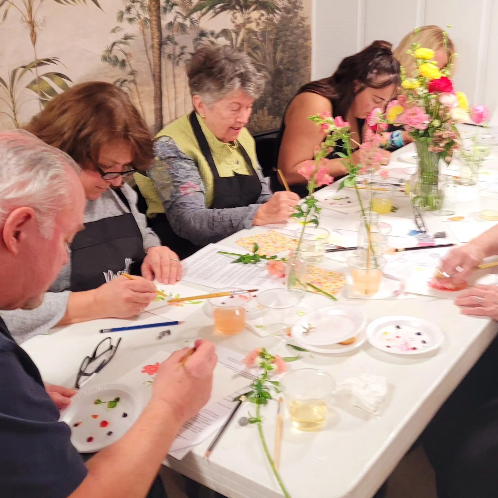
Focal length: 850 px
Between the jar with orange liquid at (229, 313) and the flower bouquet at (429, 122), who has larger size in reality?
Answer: The larger object between the jar with orange liquid at (229, 313) and the flower bouquet at (429, 122) turns out to be the flower bouquet.
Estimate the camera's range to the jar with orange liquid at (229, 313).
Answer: The distance between the lens and the jar with orange liquid at (229, 313) is 1.67m.
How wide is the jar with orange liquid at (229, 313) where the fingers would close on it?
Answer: From the image, the width of the jar with orange liquid at (229, 313) is estimated at 0.07m.
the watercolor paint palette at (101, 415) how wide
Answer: In reality, the watercolor paint palette at (101, 415) is 0.14m wide.
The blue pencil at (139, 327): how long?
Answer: At full length, the blue pencil at (139, 327) measures close to 0.17m.
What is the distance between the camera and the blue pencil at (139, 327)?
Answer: Seen from the camera, the blue pencil at (139, 327) lies at a depth of 1.70m.
